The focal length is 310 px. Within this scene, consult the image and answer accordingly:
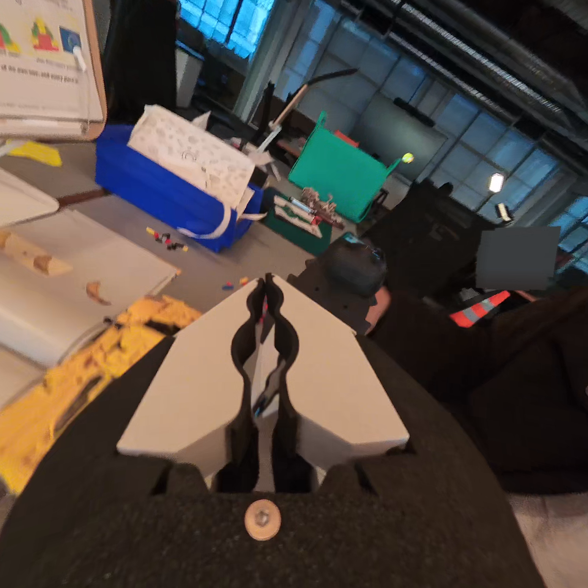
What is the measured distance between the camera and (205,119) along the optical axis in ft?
2.114

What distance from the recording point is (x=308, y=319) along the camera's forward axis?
10.3cm

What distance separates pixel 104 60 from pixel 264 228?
1.587ft

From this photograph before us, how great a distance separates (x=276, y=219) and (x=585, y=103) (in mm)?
5457

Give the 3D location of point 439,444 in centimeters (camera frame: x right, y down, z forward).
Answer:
(3.1, 3.2, 6.7)

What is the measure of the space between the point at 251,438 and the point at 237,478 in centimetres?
4.6

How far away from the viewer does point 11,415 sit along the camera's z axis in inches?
7.59

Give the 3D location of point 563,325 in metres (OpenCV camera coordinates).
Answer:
(0.367, 0.043, 0.449)

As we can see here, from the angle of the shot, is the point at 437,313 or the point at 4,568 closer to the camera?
the point at 4,568

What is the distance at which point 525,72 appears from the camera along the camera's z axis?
4400 millimetres

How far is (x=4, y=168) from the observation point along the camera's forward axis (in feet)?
1.485

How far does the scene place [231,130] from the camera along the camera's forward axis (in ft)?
5.556

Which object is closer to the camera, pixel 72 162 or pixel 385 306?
pixel 385 306

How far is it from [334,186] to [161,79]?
35.76 inches

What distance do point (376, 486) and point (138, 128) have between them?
0.711m

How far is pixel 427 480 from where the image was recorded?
60 mm

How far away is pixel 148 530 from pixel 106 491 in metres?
0.014

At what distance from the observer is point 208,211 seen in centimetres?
54.8

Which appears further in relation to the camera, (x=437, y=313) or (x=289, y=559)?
(x=437, y=313)

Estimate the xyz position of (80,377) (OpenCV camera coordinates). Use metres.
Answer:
(-0.166, 0.065, 0.221)

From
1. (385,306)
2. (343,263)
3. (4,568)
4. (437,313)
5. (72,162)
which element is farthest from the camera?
(72,162)

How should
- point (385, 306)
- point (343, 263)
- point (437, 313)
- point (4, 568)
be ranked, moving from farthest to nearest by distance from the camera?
point (437, 313) → point (385, 306) → point (343, 263) → point (4, 568)

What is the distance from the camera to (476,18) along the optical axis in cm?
421.4
